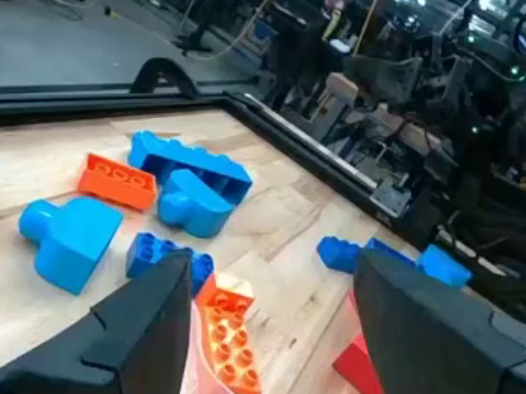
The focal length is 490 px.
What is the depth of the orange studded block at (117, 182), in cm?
37.1
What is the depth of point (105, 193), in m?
0.367
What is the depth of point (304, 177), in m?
0.572
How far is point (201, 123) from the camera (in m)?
0.559
